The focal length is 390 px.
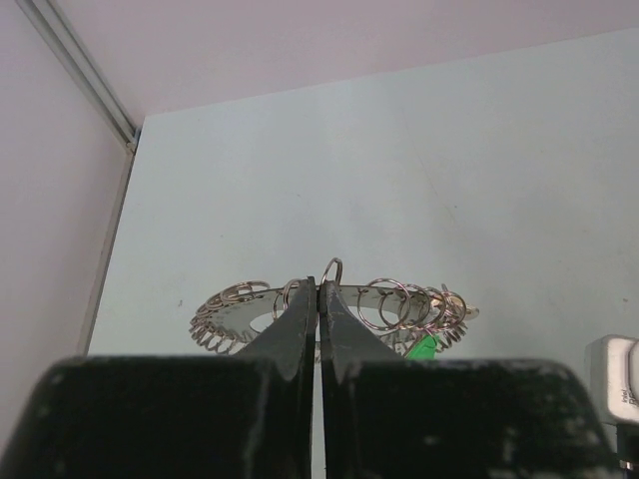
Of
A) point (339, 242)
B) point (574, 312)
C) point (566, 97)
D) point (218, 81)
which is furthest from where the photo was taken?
point (218, 81)

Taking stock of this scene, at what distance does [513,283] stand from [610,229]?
137 mm

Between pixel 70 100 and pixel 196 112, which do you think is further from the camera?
pixel 196 112

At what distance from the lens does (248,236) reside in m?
0.50

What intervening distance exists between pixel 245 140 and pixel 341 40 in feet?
0.70

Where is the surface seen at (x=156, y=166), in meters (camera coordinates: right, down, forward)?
(-0.253, -0.116, 0.590)

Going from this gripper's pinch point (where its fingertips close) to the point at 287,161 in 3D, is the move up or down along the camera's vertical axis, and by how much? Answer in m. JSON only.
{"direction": "up", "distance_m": 0.135}

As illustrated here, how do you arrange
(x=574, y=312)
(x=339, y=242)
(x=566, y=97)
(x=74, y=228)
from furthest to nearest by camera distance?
(x=566, y=97) → (x=74, y=228) → (x=339, y=242) → (x=574, y=312)

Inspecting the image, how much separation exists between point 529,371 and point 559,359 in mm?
407

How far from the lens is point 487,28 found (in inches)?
23.59

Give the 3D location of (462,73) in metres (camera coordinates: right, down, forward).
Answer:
(0.223, -0.270, 0.617)

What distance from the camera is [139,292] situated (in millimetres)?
468

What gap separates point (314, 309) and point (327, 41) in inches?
22.77

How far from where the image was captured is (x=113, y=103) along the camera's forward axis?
2.038 feet

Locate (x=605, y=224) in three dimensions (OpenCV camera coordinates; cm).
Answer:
(32.3, -2.1, 44.2)

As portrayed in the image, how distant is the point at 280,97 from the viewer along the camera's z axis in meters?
0.65

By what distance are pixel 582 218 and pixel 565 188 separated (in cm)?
4.7

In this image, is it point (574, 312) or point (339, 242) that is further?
point (339, 242)

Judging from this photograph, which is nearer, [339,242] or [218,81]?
[339,242]

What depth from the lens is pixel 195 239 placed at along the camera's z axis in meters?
0.50

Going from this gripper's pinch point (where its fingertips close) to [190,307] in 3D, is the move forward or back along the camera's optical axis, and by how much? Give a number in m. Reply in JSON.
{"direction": "forward", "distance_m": 0.299}

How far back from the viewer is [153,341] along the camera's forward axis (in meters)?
0.43

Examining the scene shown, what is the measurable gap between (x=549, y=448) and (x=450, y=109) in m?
0.61

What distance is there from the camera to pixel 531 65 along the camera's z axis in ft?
1.99

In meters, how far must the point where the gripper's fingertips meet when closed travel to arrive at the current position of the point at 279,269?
0.32

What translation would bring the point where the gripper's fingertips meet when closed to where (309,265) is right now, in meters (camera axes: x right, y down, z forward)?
(-0.015, 0.010, 0.310)

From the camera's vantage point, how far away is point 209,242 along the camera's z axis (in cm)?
49.7
